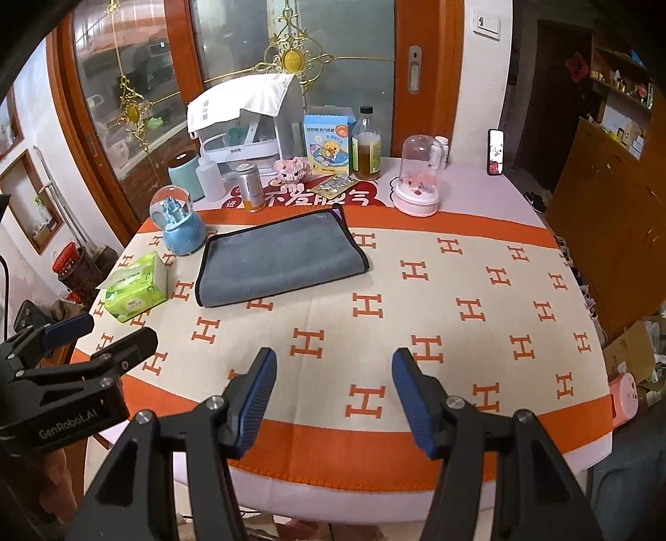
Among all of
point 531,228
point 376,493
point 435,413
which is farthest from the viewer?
point 531,228

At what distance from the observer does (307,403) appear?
0.306 metres

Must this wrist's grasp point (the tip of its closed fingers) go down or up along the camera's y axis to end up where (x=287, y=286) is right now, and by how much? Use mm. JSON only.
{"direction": "up", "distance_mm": 36}

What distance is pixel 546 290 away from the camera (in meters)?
0.387

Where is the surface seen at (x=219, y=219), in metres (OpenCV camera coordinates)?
(-0.277, -0.160, 0.559)

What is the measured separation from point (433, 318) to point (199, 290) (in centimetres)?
38.2

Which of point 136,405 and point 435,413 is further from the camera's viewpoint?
point 136,405

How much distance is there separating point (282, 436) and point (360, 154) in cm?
61.1

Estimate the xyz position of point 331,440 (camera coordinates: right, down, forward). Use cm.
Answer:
(-0.3, 19.2, 27.4)

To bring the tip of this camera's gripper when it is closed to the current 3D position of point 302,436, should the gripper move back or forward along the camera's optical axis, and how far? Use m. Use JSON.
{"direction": "forward", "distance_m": 0.149}

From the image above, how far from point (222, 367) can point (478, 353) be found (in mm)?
383

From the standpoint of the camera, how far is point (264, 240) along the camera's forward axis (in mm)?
484

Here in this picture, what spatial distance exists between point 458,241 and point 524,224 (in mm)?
252

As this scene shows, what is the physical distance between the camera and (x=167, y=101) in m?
1.255

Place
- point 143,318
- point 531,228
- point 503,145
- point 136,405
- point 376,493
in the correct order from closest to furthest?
point 376,493
point 136,405
point 143,318
point 531,228
point 503,145

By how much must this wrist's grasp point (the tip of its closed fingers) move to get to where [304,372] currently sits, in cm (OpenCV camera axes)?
(-4.1, 8.2, 20.4)

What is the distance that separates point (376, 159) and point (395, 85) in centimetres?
27.6

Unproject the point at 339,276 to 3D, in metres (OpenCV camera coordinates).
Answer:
(0.009, -0.016, 0.416)

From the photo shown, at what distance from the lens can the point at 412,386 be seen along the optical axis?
96 mm

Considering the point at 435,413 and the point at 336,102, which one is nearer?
the point at 435,413

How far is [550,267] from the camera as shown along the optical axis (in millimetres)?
423

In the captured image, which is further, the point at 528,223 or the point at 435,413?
the point at 528,223

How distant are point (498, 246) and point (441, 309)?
0.238 meters

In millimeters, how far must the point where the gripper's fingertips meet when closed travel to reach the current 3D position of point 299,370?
226

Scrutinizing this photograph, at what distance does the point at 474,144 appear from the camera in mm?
642

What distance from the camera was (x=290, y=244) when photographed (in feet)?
1.551

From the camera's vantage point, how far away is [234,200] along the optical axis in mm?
612
